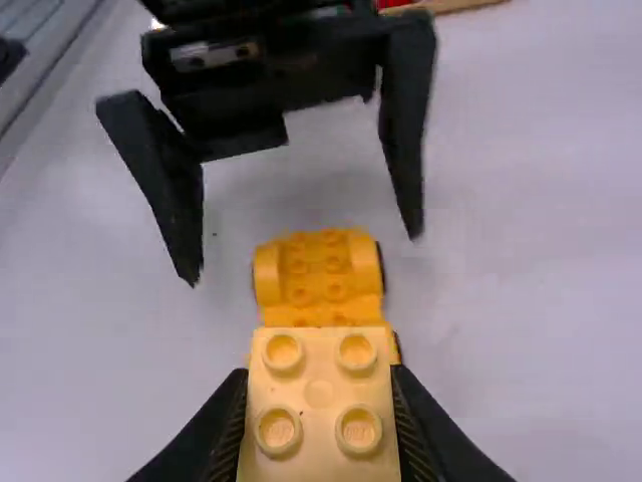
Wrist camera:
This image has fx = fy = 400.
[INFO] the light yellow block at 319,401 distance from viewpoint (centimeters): 8.4
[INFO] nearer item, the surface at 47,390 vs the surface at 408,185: surface at 408,185
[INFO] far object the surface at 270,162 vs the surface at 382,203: surface at 270,162
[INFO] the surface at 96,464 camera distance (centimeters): 15.9
